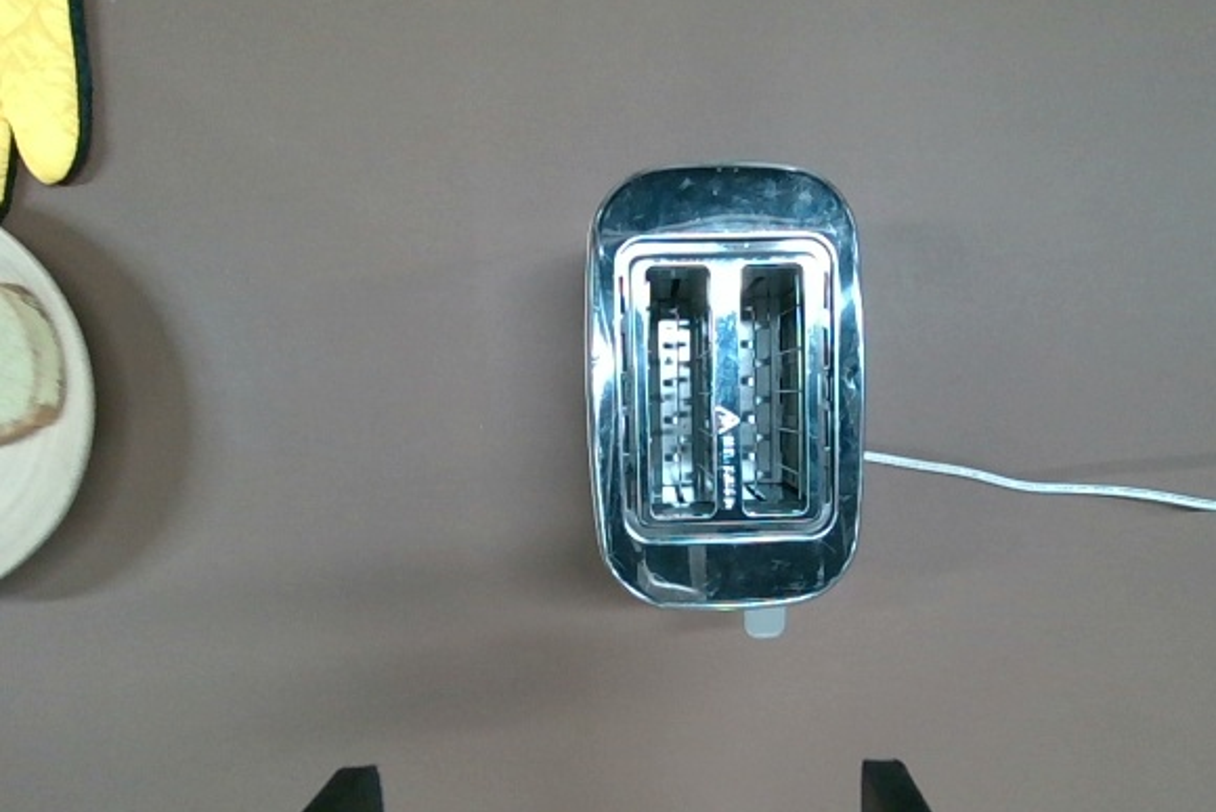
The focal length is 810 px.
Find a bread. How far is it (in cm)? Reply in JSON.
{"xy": [30, 347], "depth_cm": 57.9}
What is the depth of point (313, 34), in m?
0.59
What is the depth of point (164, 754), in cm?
64.3
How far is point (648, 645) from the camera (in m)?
0.65
